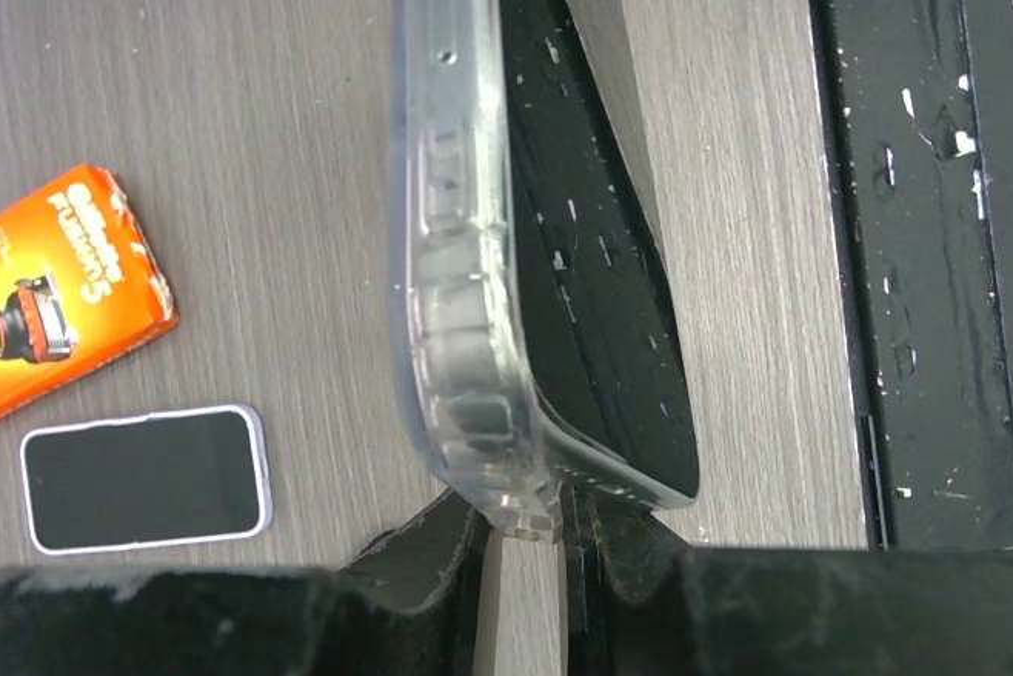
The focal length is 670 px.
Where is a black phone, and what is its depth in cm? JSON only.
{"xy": [143, 481], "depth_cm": 38.4}
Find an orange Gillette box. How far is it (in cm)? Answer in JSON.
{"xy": [39, 296], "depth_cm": 37.8}
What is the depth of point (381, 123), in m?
0.370
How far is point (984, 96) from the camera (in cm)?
32.5
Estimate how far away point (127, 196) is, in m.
0.389
